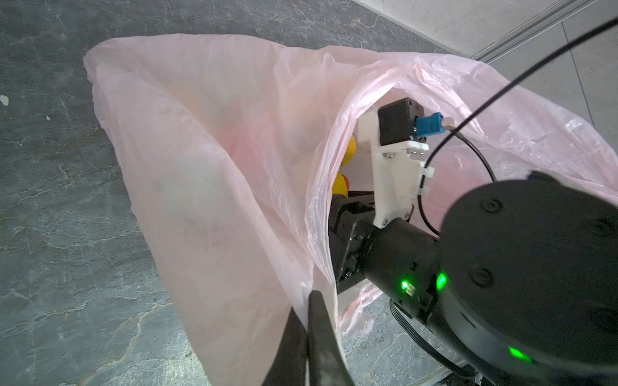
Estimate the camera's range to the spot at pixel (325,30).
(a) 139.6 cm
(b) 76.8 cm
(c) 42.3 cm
(c) 42.3 cm
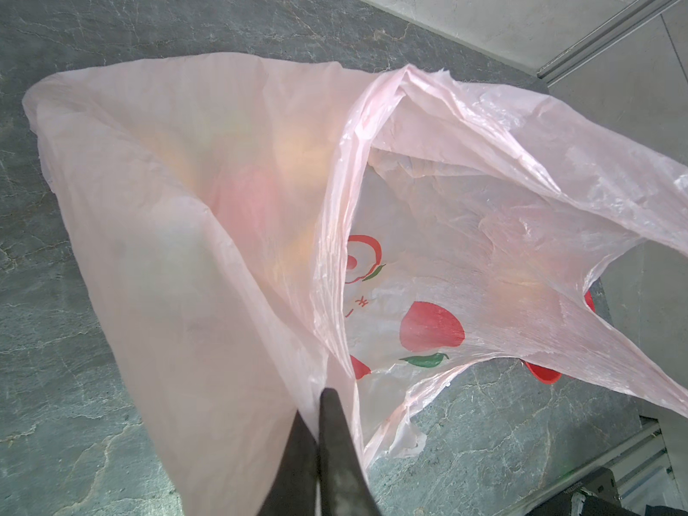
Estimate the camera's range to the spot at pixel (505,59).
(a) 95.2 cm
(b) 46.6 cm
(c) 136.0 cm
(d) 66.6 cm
(d) 66.6 cm
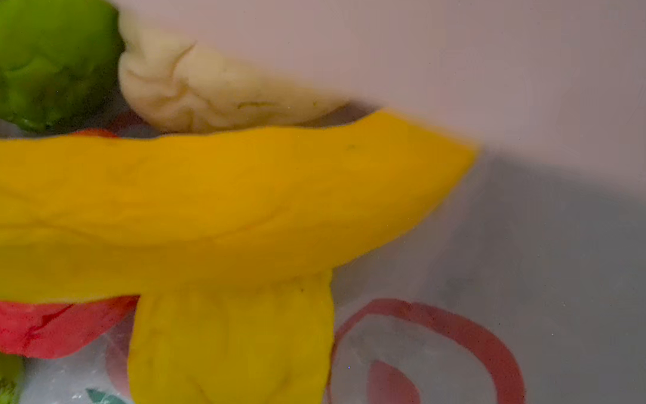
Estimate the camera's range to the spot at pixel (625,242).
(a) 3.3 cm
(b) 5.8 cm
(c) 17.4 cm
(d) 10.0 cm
(c) 17.4 cm
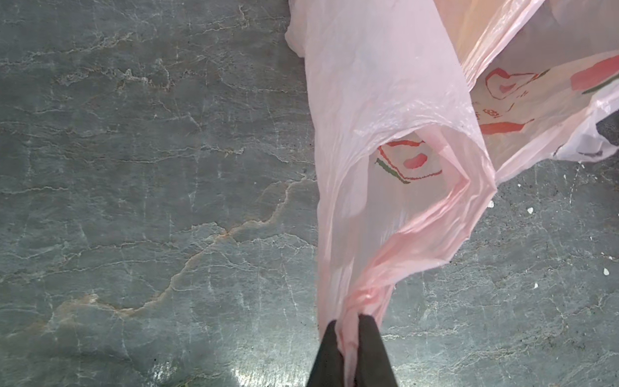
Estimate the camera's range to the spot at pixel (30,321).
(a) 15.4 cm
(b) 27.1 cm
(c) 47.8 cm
(b) 27.1 cm
